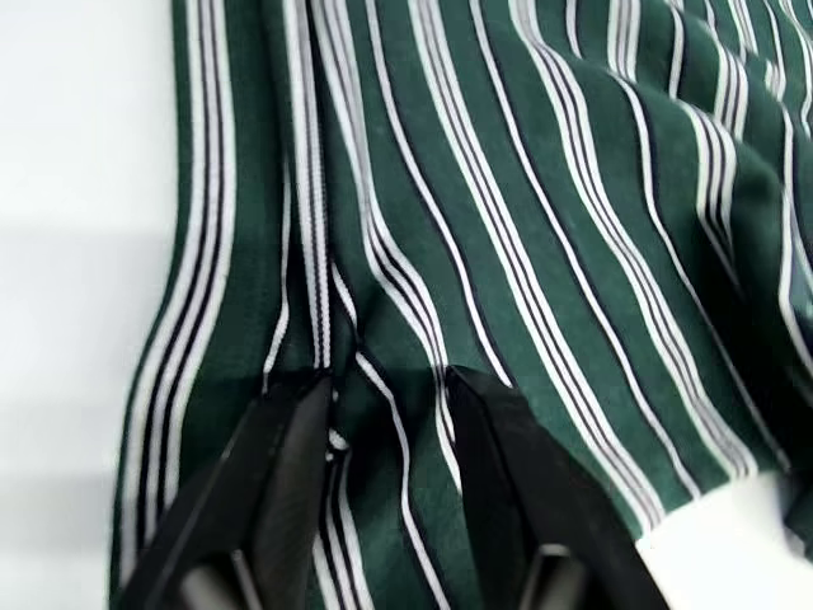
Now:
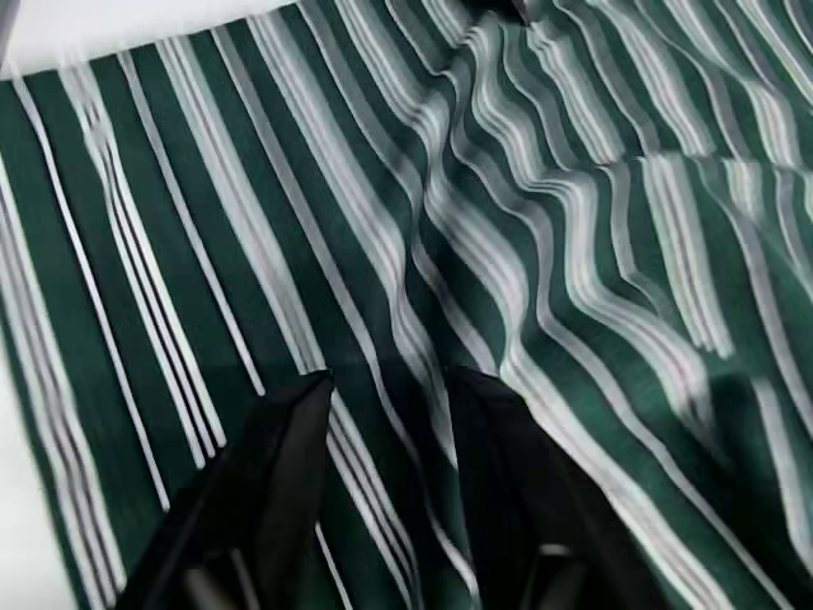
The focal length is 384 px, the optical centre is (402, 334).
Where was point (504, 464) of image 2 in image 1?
on the gripper
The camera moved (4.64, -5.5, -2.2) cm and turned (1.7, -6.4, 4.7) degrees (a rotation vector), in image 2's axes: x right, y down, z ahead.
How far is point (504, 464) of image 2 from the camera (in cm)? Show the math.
In image 1: it moves with the camera, so can't triangulate
Depth ~ 6.3 cm
